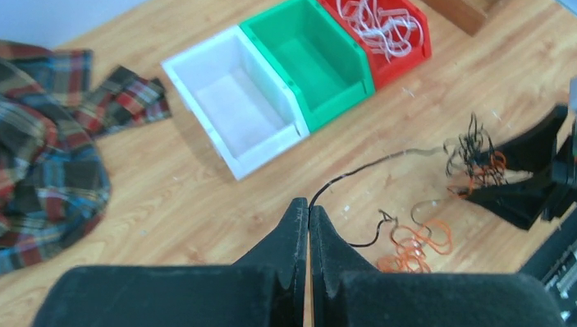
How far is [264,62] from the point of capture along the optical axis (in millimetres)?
485

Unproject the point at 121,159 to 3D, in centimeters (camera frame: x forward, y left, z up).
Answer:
(51.6, 23.5, 0.5)

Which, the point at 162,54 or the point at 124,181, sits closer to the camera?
the point at 124,181

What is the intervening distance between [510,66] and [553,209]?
0.334 metres

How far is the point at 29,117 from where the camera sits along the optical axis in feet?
1.591

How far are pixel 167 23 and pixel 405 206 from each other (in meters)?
0.487

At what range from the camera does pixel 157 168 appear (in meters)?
0.512

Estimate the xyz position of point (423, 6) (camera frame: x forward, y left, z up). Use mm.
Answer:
(627, -246, 285)

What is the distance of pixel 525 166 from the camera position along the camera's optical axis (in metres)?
0.395

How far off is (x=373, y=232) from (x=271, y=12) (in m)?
0.345

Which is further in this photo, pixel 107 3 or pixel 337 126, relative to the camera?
pixel 107 3

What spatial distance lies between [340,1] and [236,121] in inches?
10.16

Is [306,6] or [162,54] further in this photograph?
[162,54]

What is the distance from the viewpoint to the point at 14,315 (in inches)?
17.37

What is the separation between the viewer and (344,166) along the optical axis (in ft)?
1.680

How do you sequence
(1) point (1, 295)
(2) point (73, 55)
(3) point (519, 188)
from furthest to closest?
1. (2) point (73, 55)
2. (1) point (1, 295)
3. (3) point (519, 188)

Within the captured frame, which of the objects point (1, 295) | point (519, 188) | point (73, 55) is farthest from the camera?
point (73, 55)

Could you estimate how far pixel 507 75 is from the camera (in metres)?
0.573

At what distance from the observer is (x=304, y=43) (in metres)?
0.588

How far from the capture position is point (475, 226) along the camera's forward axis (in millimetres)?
478

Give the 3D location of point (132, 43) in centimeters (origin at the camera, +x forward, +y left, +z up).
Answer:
(59.2, 25.3, 19.6)

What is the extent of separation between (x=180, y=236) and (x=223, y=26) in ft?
1.156

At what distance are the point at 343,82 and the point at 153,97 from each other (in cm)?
29.1
